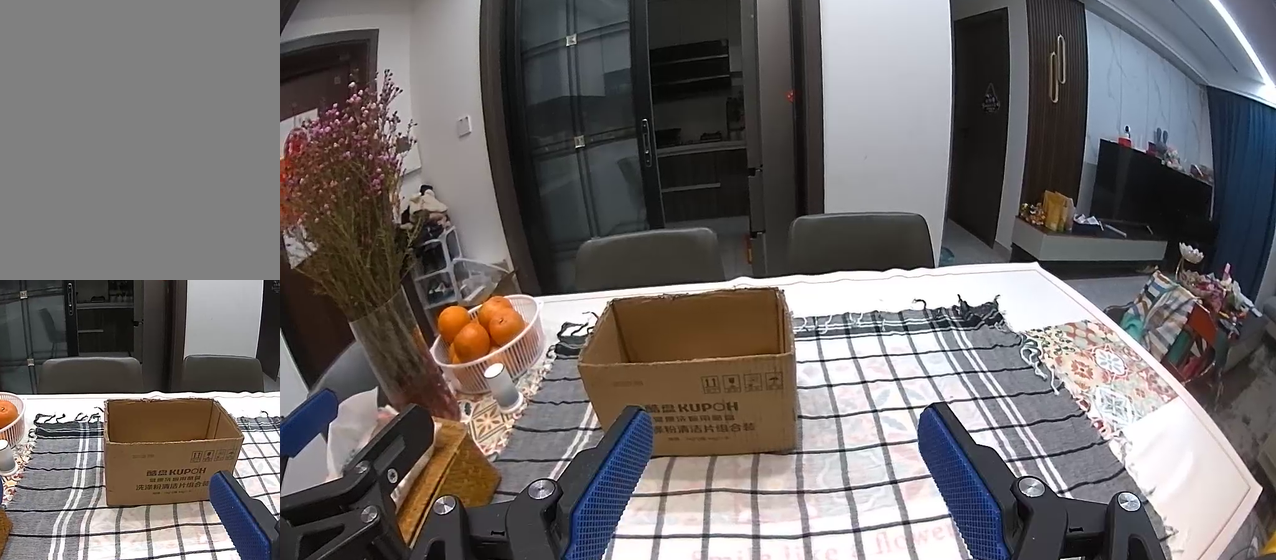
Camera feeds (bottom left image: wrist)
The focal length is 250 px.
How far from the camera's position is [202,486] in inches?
17.22

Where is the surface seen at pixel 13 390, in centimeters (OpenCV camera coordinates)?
(-98.6, -22.1, 178.2)

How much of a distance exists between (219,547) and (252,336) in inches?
65.00

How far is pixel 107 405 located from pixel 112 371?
0.406 meters

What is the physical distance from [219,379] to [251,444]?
0.386m

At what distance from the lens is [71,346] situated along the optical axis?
1.639 meters

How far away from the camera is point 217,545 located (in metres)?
0.379

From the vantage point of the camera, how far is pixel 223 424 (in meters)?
0.479

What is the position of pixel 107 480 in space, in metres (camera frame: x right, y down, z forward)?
(-0.052, 0.101, 0.408)

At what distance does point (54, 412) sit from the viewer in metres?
0.732

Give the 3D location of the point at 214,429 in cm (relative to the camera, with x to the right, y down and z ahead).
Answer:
(15.9, 2.3, 51.7)

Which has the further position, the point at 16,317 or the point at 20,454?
the point at 16,317

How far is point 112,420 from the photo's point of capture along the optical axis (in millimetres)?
510

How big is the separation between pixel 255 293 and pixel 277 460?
1.405 m

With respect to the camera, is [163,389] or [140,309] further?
[163,389]

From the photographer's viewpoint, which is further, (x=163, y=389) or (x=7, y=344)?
(x=163, y=389)

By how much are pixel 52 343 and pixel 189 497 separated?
1.528 meters

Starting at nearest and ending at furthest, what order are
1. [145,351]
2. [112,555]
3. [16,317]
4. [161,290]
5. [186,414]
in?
[112,555], [186,414], [16,317], [161,290], [145,351]

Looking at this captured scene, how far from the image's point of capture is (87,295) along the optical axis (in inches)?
130.76

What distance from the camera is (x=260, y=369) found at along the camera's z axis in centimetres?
95.8

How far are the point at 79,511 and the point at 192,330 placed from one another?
145.0cm

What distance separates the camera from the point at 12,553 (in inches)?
13.09

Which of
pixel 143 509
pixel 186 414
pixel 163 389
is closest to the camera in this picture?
pixel 143 509
